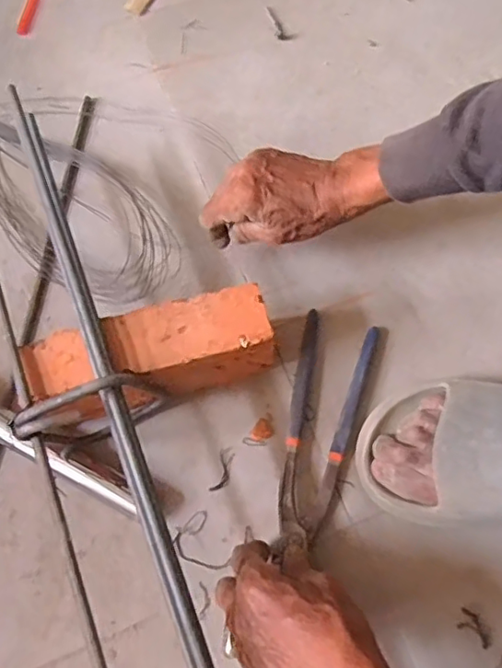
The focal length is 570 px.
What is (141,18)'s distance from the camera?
0.645 metres

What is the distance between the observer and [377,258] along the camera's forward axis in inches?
21.75

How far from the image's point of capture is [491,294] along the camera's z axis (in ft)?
1.785

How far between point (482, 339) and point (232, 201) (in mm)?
270

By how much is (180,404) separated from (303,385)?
110 millimetres

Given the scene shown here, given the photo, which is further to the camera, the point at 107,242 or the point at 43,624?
the point at 107,242

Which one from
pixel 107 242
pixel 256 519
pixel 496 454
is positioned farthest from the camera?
pixel 107 242

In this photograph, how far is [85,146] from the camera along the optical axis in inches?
23.06

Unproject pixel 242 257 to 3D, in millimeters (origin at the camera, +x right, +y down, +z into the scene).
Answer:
(-8, -74, 547)

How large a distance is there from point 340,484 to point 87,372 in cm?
23.0

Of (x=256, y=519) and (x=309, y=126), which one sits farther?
(x=309, y=126)

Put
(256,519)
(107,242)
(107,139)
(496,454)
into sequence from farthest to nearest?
(107,139), (107,242), (256,519), (496,454)

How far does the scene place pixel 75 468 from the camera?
470mm

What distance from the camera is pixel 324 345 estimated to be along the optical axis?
52.8 cm

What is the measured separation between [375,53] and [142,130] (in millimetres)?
280

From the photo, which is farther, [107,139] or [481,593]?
[107,139]

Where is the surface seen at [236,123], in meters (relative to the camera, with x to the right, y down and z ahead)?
(-0.016, -0.226, 0.600)

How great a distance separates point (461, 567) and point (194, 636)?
0.230m

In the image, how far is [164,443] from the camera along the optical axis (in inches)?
19.75

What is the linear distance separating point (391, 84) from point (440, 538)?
474mm

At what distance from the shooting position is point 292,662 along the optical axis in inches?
13.61

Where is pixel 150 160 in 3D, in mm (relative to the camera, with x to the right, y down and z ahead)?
(-104, -180, 584)

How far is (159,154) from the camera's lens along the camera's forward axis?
0.588 m
